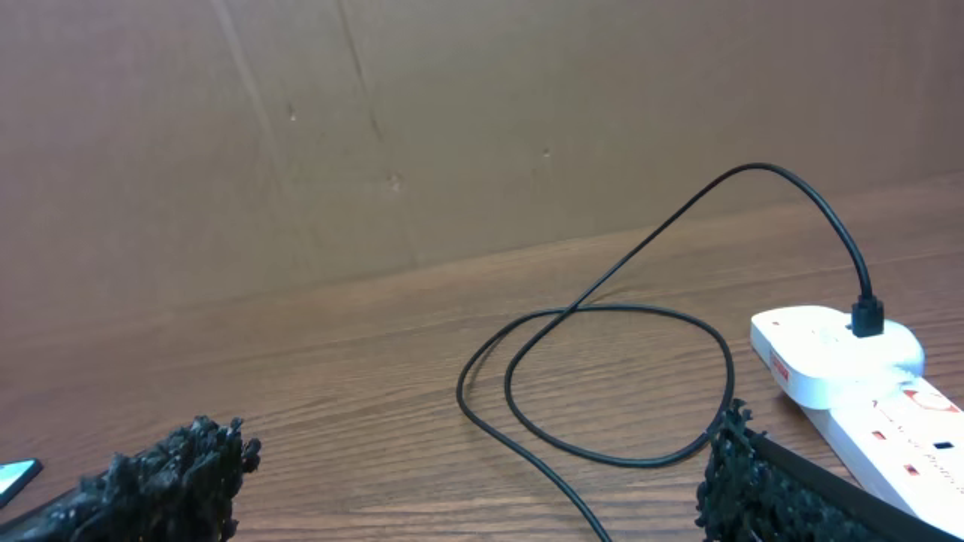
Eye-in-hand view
fingertips to the plug near x=868, y=307, forward component along the gripper's pointing direction only?
165 mm
Is the plug near x=868, y=307 located at the right of the gripper, in this picture? Yes or no?
Yes
